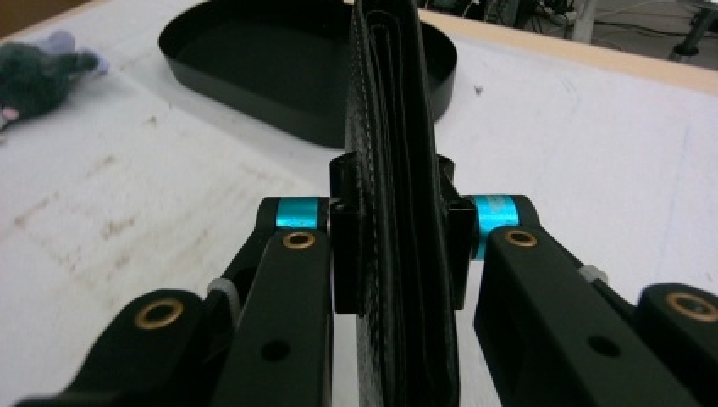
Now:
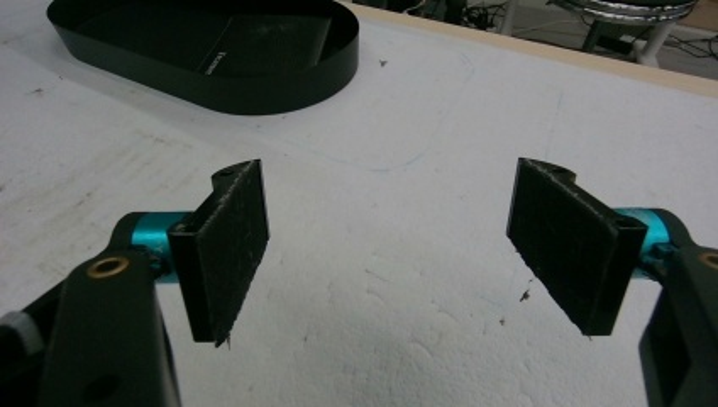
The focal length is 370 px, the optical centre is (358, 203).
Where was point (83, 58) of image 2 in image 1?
[188, 86]
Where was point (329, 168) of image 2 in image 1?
hidden
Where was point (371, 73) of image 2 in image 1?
[467, 103]
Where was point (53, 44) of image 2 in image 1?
[160, 70]
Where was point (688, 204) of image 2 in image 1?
out of view
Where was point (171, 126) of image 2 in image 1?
[272, 160]
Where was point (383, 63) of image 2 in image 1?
[479, 91]
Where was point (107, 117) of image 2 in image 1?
[213, 149]
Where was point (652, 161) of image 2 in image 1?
out of view
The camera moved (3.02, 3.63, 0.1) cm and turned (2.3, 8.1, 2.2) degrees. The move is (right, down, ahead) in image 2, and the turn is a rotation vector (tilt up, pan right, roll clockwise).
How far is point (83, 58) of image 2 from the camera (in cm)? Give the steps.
In image 1: (188, 86)
Lens distortion: small
Without the rotation = (188, 86) rotated by (-2.3, -8.1, -2.2) degrees = (118, 101)
Parallax in y = 101 - 58 = 43 px
Pixels from centre = 101 - 203 = -102 px
Depth = (focal length × move down - pixels from centre × move ahead) / parallax = (370 × 3.63 - (-102) × 0.1) / 43 = (1343.1 - (-10.2)) / 43 = 1353.3 / 43 = 31.5 cm
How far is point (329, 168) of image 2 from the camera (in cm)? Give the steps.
In image 1: hidden, so can't triangulate
Estimated depth ≈ 22.7 cm
